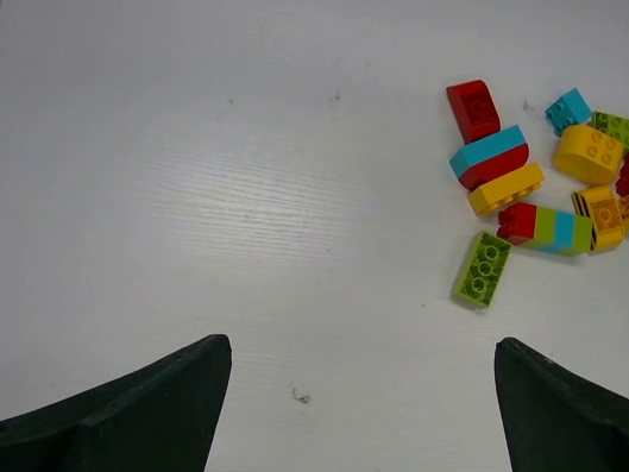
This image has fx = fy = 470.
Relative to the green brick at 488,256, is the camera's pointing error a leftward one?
yes
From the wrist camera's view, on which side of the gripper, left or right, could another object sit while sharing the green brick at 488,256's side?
right
